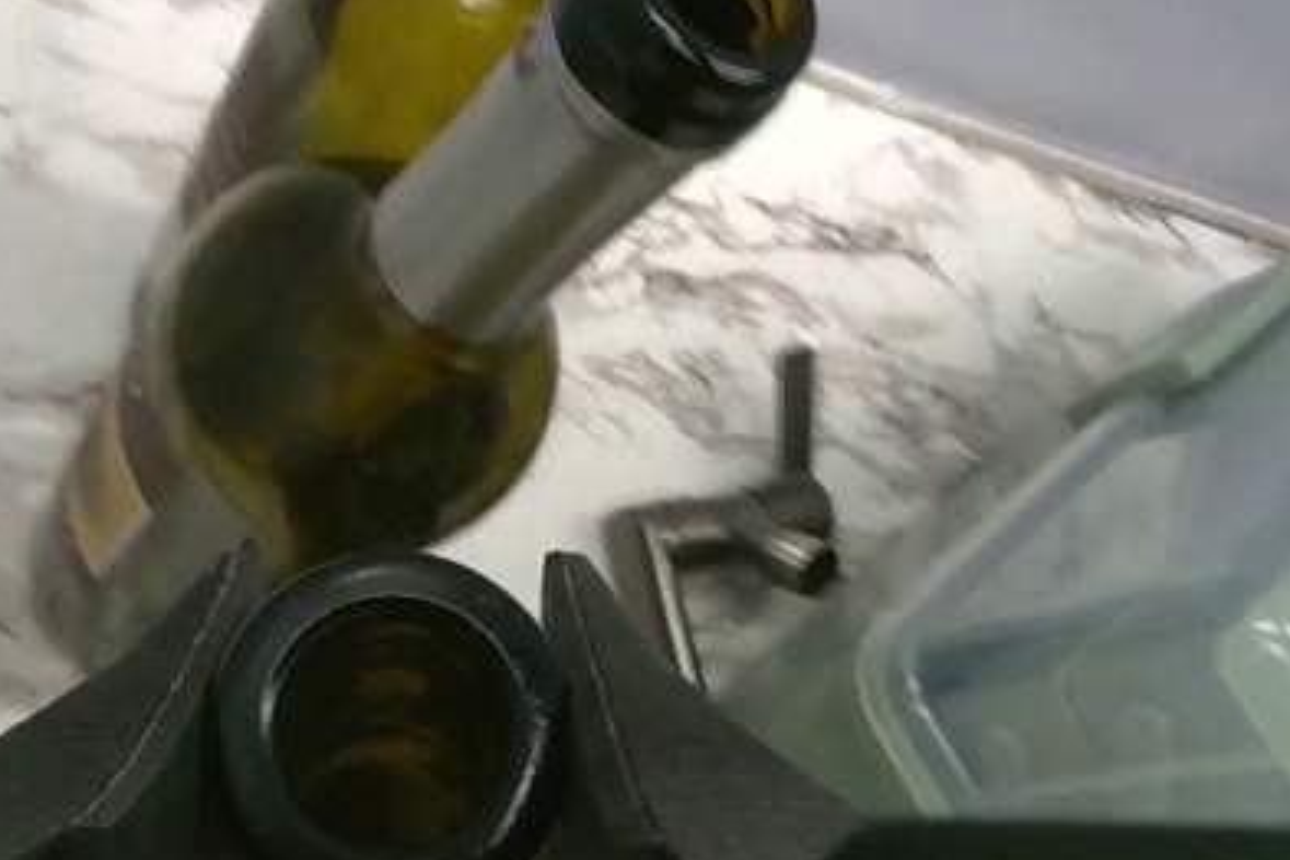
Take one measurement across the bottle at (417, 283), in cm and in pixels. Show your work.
Physical size ≈ 5.7 cm
Edges: (334, 166), (534, 447)
Apparent size = √((534 − 334)² + (447 − 166)²) = 345 px
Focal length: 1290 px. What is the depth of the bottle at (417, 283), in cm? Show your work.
Depth = focal length × physical size / apparent size = 1290 × 5.7 / 345 = 21.3 cm
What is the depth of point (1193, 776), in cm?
29.3
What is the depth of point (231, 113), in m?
0.29
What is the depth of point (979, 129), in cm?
63.0
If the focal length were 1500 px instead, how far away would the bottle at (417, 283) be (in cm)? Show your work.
Depth = focal length × physical size / apparent size = 1500 × 5.7 / 345 = 24.8 cm
